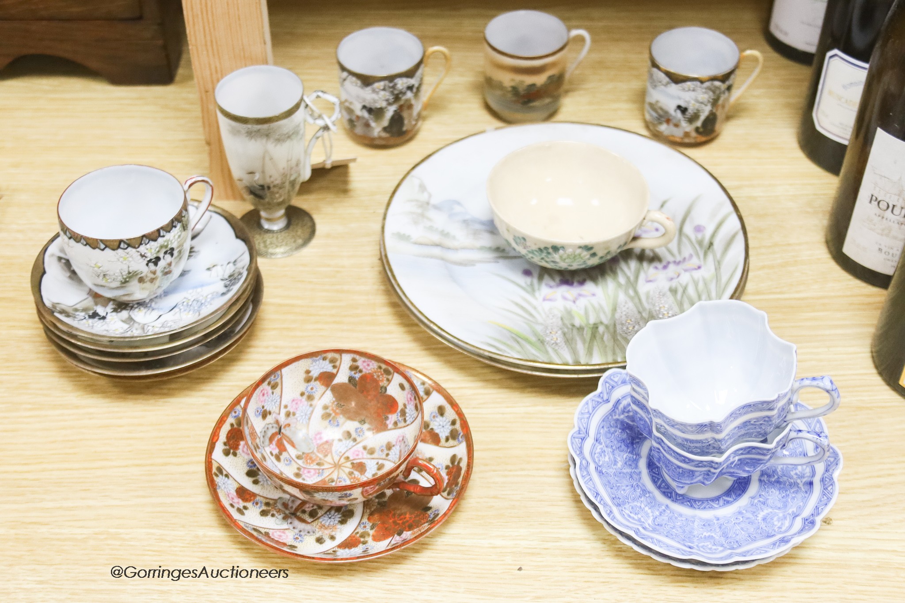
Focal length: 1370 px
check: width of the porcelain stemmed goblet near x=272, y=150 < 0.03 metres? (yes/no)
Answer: No.
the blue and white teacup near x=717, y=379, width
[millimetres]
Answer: It's about 83 millimetres across.
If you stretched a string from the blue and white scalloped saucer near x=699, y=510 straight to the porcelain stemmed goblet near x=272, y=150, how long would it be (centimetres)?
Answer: I get 31.7 centimetres.
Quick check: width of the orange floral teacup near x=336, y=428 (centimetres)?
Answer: Close to 8.4 centimetres.
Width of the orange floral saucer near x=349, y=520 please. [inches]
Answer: Somewhere near 5.1 inches.
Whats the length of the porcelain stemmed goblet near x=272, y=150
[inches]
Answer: That's around 4.6 inches.
